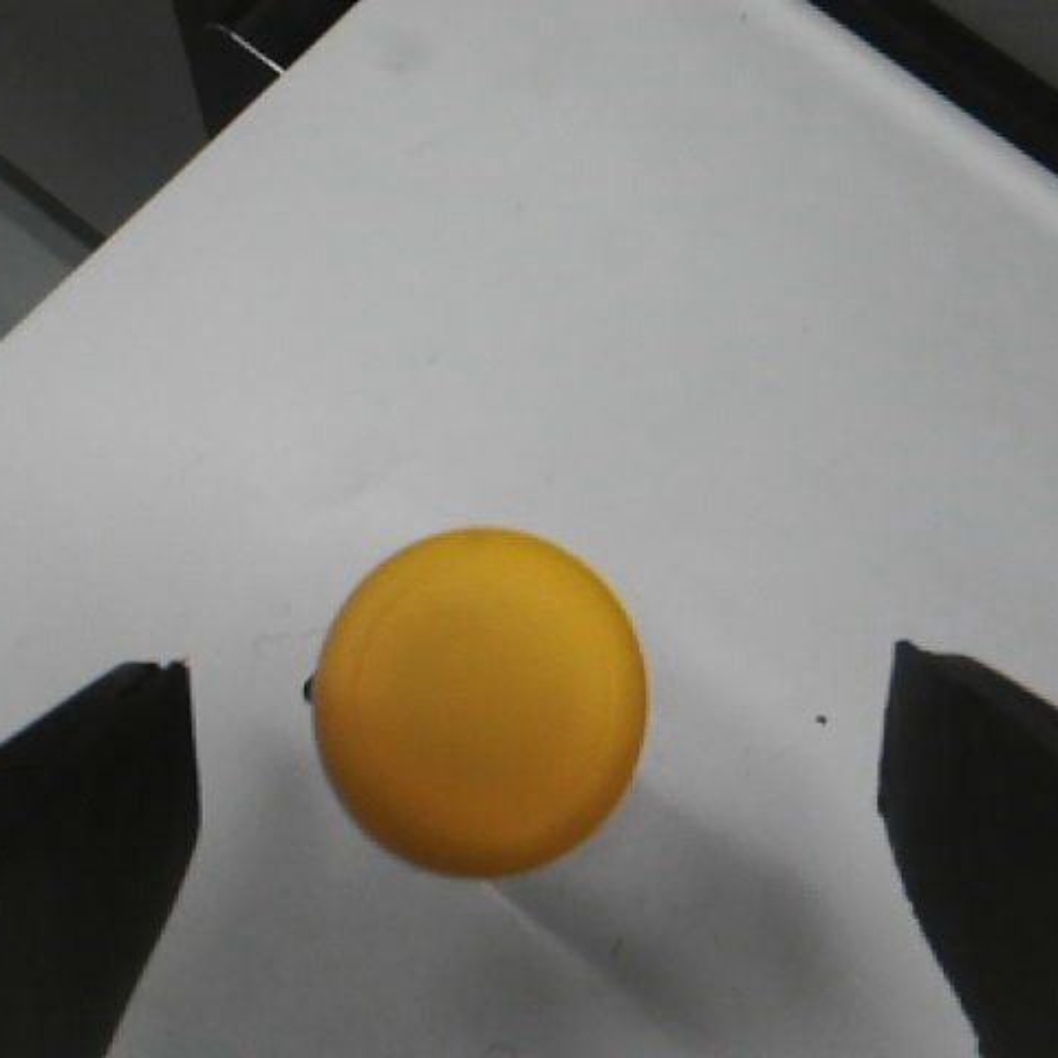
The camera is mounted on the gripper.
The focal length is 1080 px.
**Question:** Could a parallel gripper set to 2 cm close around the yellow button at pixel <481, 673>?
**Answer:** No

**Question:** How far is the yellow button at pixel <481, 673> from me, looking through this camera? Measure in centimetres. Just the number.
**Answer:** 12.5

